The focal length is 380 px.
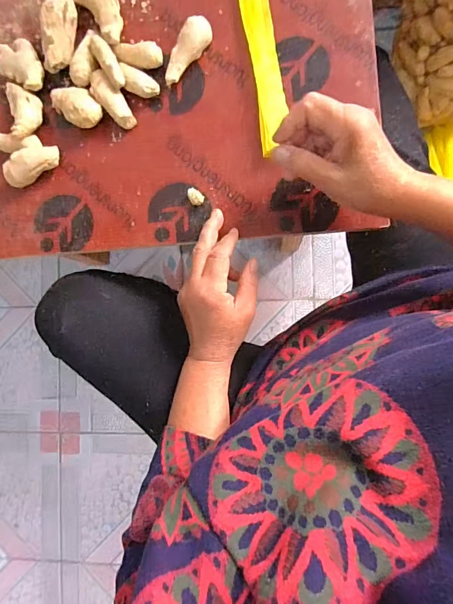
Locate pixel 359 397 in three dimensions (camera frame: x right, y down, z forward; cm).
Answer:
(7.3, 5.2, 20.9)

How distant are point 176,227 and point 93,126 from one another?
147mm

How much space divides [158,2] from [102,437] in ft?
2.751

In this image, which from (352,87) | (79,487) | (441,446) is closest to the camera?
(441,446)

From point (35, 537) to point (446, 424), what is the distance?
3.433ft

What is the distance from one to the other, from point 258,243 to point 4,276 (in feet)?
2.073

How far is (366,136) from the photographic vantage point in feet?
0.998

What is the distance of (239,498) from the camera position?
0.722 feet

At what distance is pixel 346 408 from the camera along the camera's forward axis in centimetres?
20.9

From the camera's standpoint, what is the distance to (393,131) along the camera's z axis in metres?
0.503

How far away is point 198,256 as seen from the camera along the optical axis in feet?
1.286

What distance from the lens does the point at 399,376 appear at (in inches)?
8.03

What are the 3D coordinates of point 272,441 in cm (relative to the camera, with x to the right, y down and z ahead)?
(2.7, 8.1, 22.2)

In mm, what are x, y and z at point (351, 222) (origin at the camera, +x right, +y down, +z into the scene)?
(130, -83, 401)

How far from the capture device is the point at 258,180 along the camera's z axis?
413 millimetres

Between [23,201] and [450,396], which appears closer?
[450,396]

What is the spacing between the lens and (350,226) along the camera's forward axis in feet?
1.321

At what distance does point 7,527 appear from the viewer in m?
0.918

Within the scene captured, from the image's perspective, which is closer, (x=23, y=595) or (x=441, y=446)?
(x=441, y=446)

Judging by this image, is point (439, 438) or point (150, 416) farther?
point (150, 416)

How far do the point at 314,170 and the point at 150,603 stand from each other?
1.042 feet

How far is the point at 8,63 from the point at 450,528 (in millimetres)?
574

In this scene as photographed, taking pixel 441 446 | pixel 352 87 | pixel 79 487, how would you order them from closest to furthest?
pixel 441 446 → pixel 352 87 → pixel 79 487
